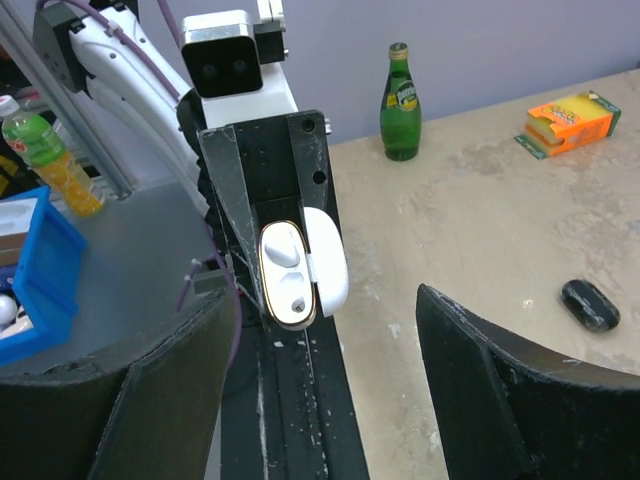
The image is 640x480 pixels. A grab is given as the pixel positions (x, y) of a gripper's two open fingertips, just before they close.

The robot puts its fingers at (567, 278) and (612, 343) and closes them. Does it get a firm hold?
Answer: Yes

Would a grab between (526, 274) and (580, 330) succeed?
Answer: No

